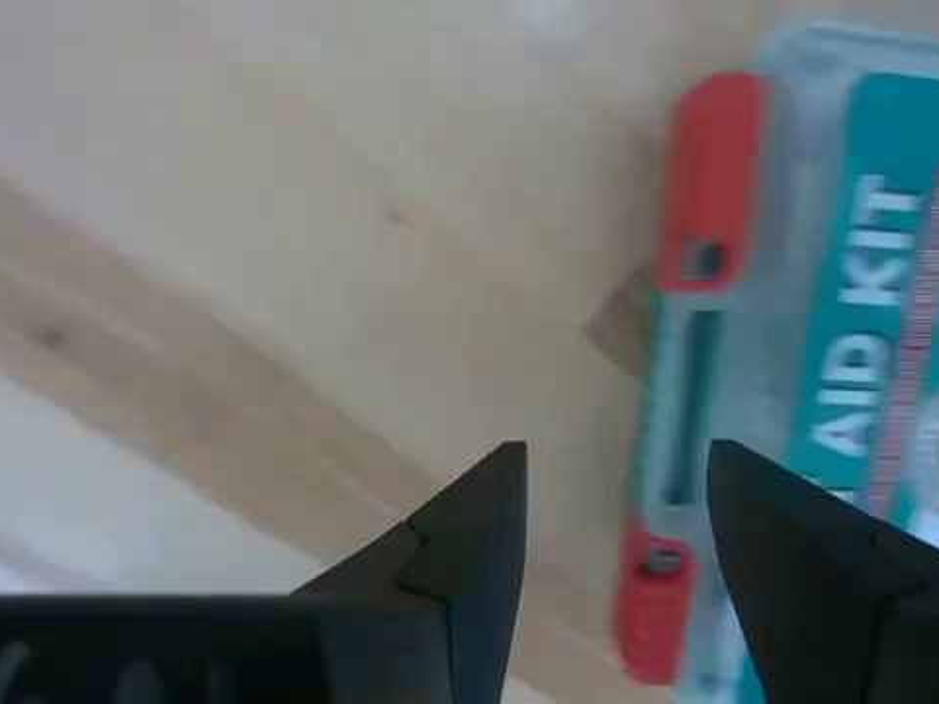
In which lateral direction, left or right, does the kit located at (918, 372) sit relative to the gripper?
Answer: right
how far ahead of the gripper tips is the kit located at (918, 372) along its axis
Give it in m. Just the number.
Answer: 0.012
